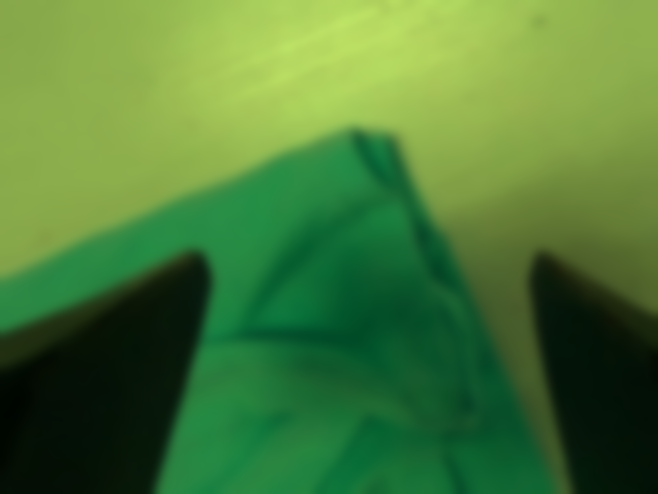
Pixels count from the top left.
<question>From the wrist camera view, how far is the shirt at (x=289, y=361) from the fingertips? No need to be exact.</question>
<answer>9 centimeters.</answer>
